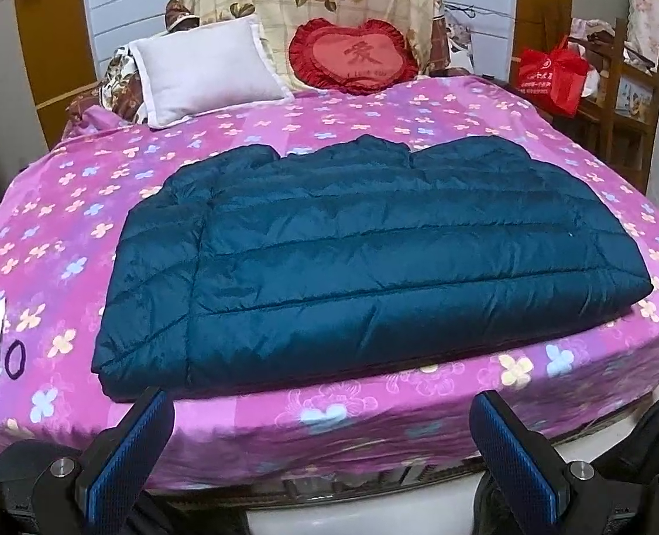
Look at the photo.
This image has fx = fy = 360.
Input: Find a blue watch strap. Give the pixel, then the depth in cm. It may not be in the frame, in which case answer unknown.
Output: unknown
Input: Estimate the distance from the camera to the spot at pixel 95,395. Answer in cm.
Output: The spot at pixel 95,395 sits about 25.0 centimeters away.
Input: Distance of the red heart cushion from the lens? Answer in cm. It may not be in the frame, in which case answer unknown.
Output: I'd say 109.4 centimeters.
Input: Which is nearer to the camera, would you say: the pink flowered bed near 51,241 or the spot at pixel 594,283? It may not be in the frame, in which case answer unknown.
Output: The closer one is the spot at pixel 594,283.
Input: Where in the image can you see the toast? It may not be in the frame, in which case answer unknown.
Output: unknown
